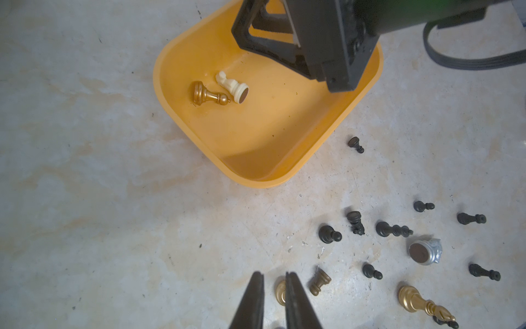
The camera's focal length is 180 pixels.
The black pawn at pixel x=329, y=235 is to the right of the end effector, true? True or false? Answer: True
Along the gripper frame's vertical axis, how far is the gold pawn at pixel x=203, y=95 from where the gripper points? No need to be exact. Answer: Up by 6 cm
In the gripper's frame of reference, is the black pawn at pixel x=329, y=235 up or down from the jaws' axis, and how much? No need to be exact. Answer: Down by 8 cm
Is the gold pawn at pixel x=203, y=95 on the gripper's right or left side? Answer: Left
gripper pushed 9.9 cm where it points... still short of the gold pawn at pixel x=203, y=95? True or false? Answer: True
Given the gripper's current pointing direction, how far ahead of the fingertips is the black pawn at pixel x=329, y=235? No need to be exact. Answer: 10 cm
